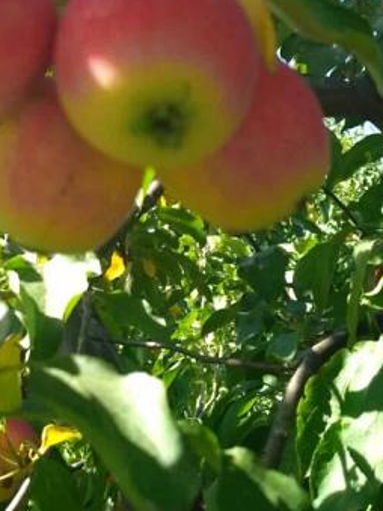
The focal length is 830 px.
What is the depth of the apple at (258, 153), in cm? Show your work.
Endpoints: (315, 94), (197, 215)
Physical size ≈ 3.4 cm
Size in pixels = √((315 - 197)² + (215 - 94)²) = 169 px
Depth = focal length · physical size / size in pixels = 830 · 3.4 / 169 = 16.7 cm
